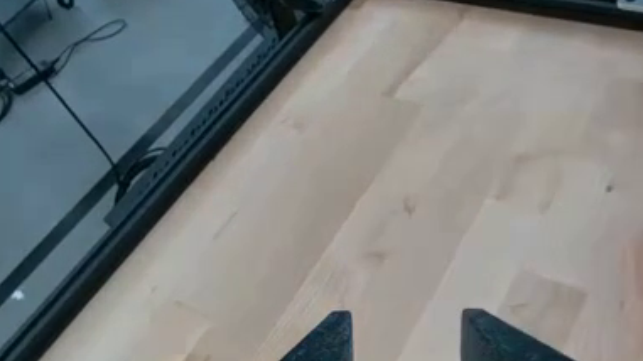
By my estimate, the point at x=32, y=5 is 2.714 m from the camera.
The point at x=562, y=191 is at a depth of 0.412 m.
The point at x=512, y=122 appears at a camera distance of 0.470 m.
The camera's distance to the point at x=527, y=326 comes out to 0.350 m.
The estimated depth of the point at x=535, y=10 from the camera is 0.551 m.
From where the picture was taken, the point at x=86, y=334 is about 0.436 m away.
